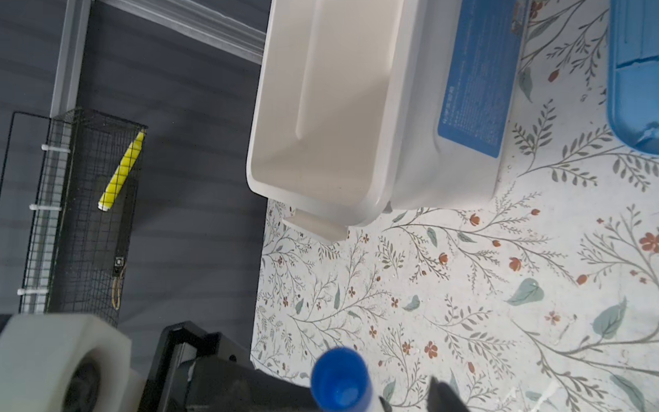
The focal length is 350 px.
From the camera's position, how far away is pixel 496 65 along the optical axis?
11.29 inches

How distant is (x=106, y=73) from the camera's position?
618 millimetres

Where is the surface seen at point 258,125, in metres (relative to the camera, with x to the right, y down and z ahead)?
(-0.080, -0.086, 0.393)

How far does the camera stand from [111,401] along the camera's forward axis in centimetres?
10.1

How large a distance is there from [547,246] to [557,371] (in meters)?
0.09

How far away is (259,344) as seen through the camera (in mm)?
710

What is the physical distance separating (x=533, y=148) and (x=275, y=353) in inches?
21.40

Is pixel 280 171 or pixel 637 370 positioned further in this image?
pixel 280 171

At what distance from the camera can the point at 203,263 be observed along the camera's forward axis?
725 mm

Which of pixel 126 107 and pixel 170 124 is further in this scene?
pixel 170 124

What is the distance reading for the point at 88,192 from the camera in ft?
1.93

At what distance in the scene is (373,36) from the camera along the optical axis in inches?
17.72

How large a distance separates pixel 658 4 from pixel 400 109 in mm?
209

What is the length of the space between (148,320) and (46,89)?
411mm

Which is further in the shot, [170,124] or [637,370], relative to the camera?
[170,124]

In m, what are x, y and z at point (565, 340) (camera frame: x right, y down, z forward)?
(0.189, 0.100, 0.271)

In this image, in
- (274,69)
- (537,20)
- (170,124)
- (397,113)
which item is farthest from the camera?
(170,124)

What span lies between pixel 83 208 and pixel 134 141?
171 millimetres

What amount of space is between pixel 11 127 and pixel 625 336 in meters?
0.78

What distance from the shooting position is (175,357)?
16.7 cm

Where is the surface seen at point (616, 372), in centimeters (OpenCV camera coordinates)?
(20.6, 11.2, 24.4)

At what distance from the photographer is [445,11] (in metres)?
0.24

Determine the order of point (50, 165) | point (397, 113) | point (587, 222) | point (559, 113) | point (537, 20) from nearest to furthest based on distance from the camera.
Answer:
point (397, 113) < point (587, 222) < point (559, 113) < point (537, 20) < point (50, 165)
